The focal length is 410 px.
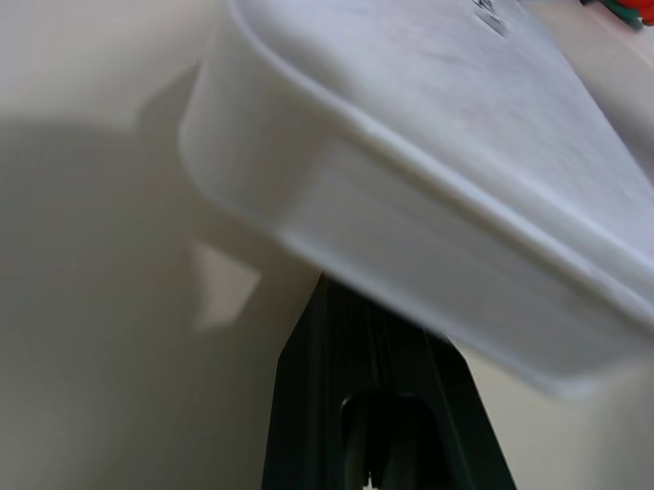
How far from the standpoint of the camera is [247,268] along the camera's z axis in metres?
0.089

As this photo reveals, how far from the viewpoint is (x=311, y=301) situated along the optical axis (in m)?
0.069

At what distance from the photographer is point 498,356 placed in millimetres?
63

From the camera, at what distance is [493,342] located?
2.39 inches

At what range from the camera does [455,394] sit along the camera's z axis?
0.057m

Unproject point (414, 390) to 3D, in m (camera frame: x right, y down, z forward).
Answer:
(0.012, 0.020, 0.057)

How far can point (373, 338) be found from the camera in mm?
61

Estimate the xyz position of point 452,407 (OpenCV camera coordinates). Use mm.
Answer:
(18, 23, 56)

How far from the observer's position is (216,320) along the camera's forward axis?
0.268ft

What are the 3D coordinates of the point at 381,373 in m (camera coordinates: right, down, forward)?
(0.008, 0.018, 0.058)

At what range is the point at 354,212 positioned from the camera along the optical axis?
0.053 meters

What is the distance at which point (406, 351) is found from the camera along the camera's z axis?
60 millimetres
